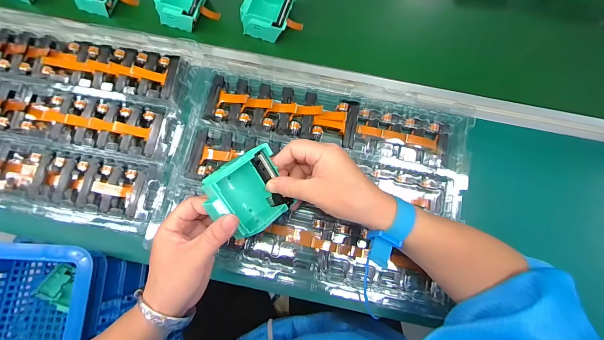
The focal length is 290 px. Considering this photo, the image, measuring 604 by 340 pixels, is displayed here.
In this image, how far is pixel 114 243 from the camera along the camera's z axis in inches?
17.77

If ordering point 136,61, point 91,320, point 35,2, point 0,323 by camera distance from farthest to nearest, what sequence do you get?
point 0,323 → point 35,2 → point 136,61 → point 91,320

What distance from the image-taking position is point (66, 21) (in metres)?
0.461

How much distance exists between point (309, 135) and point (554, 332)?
1.000 feet

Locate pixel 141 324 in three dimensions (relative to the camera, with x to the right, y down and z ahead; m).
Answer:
(-0.148, 0.141, 0.271)

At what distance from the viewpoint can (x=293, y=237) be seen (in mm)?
391

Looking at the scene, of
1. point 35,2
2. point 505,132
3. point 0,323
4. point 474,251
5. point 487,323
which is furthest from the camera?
point 0,323

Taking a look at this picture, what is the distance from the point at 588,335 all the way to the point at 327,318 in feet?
1.064

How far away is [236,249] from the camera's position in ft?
1.255

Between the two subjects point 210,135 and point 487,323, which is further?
point 210,135

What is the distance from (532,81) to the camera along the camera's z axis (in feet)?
1.996

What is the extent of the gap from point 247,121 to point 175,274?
0.703 feet

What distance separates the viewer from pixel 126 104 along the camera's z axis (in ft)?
1.346

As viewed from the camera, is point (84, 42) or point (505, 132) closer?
point (84, 42)

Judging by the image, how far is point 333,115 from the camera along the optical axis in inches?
15.89

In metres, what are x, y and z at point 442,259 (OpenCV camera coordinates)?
(0.143, 0.091, 0.300)

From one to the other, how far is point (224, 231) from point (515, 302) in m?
0.271

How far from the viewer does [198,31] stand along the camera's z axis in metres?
0.489

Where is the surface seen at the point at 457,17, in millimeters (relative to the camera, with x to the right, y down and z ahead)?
(282, -277, 535)

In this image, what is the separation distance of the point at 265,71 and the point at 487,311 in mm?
403

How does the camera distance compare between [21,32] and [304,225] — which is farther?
[21,32]

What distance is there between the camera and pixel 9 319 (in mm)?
706

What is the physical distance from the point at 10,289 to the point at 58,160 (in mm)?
576
